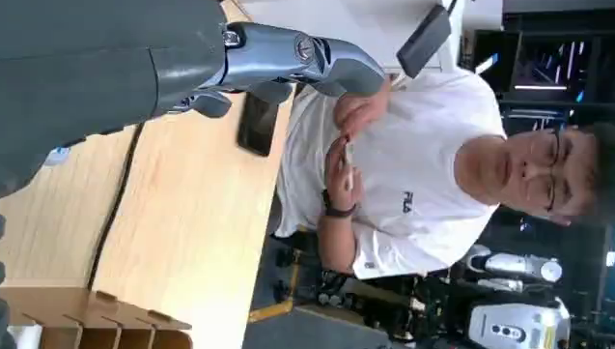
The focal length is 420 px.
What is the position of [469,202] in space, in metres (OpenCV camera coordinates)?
(0.278, 0.049, 0.746)

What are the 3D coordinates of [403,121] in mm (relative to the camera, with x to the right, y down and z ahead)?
(170, -95, 777)

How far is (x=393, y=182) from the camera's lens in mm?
782

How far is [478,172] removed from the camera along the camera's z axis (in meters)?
0.708

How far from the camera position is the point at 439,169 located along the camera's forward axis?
753mm

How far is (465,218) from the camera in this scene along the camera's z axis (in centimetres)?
75.9

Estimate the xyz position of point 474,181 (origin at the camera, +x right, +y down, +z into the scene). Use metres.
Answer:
(0.274, 0.012, 0.715)

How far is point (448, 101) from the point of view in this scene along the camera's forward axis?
772 mm

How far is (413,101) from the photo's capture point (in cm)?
78.0

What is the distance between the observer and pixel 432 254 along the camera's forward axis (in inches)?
30.25

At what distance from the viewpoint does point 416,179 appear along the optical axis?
76.8 centimetres

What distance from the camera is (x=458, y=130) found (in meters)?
0.753
